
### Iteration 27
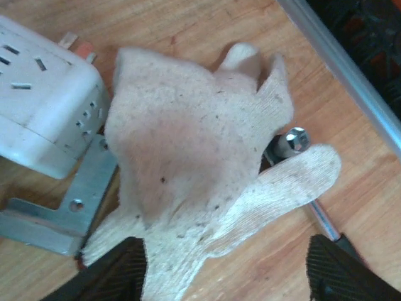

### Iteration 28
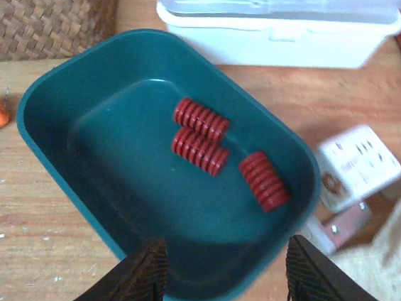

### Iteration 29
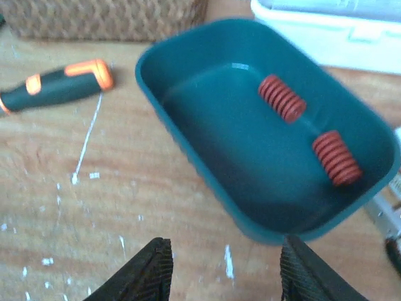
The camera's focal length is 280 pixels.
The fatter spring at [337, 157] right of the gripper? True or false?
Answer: True
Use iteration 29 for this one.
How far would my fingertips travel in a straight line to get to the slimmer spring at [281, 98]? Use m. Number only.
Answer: 0.241
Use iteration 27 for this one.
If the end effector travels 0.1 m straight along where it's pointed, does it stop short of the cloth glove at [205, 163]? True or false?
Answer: False
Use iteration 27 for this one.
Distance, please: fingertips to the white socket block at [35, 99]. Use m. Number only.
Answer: 0.107
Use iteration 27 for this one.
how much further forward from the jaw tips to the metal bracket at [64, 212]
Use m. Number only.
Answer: 0.052
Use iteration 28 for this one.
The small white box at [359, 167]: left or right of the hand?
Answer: right
